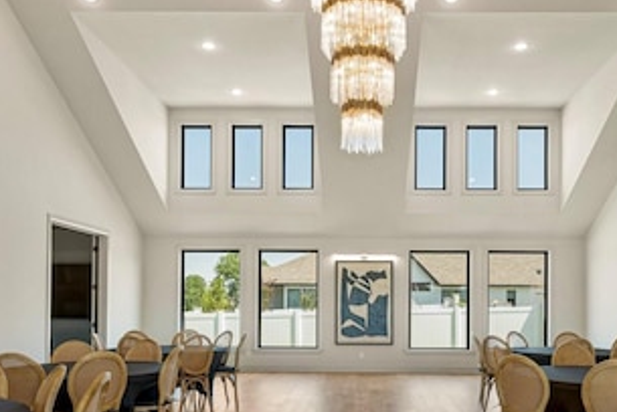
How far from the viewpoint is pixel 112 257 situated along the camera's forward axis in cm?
959

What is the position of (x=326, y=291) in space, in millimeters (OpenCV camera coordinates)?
(366, 1619, 10825)

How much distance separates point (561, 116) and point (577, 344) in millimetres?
5510

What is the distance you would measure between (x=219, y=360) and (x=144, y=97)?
453 centimetres

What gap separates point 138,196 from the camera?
1010cm

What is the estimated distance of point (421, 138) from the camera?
1059 cm

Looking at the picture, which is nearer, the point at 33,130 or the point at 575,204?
the point at 33,130

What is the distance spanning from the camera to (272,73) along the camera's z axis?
30.1 ft

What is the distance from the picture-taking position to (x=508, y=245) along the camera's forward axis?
10.6 metres

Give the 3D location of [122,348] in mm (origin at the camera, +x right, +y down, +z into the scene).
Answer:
(-2066, 1628, 6691)

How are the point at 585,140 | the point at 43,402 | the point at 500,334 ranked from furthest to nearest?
the point at 500,334, the point at 585,140, the point at 43,402

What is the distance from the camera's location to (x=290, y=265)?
11.1 metres

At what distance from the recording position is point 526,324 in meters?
10.6

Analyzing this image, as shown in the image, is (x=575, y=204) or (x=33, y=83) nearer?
(x=33, y=83)

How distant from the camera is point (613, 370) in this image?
384 cm

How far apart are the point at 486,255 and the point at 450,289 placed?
92 cm

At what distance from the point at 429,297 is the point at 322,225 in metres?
2.42

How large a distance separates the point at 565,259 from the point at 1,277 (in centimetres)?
885

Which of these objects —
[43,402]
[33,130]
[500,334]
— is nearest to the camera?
[43,402]

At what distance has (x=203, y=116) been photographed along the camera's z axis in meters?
10.9

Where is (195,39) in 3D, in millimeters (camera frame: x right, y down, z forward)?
(-1412, -2087, 8214)

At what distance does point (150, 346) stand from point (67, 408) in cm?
178

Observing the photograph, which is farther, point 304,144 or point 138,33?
point 304,144
